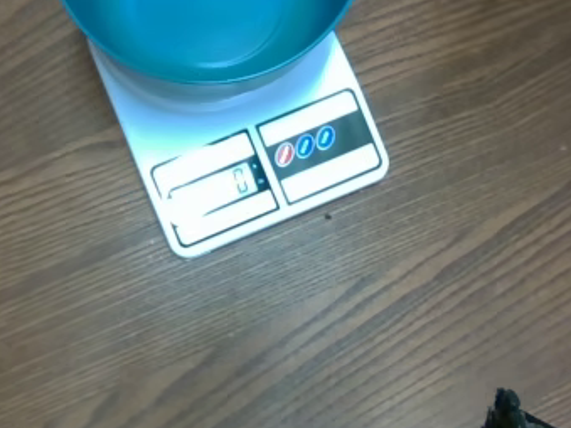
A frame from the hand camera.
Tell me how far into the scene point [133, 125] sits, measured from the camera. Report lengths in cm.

approximately 34.3 cm

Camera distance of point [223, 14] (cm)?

approximately 34.6 cm

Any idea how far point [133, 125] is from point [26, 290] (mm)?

approximately 129 mm

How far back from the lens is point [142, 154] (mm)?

approximately 342 mm

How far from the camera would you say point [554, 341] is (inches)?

approximately 14.7 in

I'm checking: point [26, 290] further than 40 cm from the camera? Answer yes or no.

no

